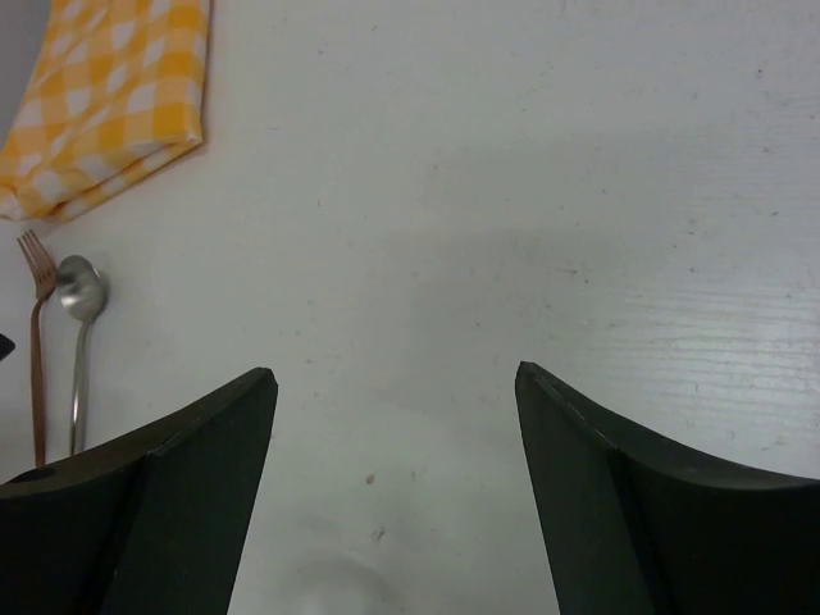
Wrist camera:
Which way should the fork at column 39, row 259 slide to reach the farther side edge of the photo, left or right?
Right
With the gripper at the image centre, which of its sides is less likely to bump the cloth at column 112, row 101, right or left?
Right
